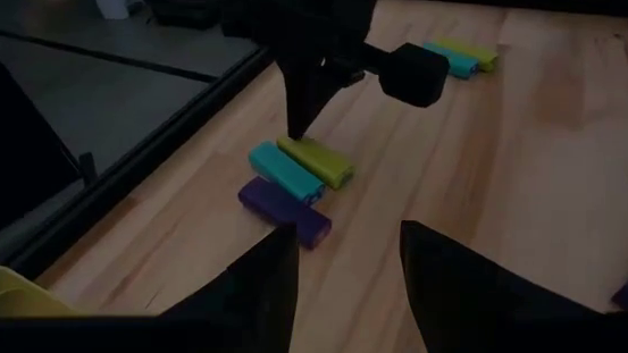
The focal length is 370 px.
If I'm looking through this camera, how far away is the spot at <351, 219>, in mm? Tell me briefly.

The spot at <351, 219> is at a depth of 279 mm.

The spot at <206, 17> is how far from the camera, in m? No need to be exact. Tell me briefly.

From the lens, the spot at <206, 17> is about 2.61 m away.

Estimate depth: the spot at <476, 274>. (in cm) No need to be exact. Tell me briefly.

The estimated depth of the spot at <476, 274> from the camera is 7 cm.

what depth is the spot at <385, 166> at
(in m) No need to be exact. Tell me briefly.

The z-distance from the camera to the spot at <385, 166> is 0.32 m.

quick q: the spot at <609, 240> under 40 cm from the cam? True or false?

true

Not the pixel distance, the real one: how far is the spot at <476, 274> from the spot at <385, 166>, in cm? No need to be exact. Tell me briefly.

The distance from the spot at <476, 274> to the spot at <385, 166> is 25 cm.

